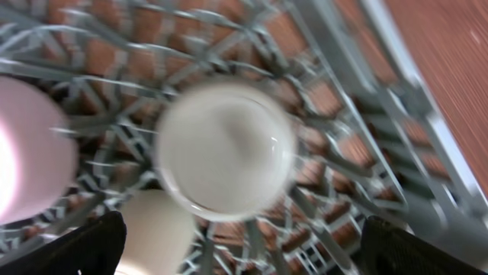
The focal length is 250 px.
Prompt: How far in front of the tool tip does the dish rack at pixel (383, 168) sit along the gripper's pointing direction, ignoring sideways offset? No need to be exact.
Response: The dish rack at pixel (383, 168) is 155 mm ahead.

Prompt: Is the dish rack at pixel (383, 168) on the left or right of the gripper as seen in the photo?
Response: Confirmed: right.

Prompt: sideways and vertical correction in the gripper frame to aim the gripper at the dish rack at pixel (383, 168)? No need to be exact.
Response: The in-plane displacement from the gripper axis to the dish rack at pixel (383, 168) amounts to 151 mm to the right and 75 mm down.

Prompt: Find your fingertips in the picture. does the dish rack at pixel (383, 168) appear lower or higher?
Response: The dish rack at pixel (383, 168) is higher in the picture.

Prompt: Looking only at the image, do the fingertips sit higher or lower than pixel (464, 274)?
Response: In the image, the fingertips appear higher than pixel (464, 274).

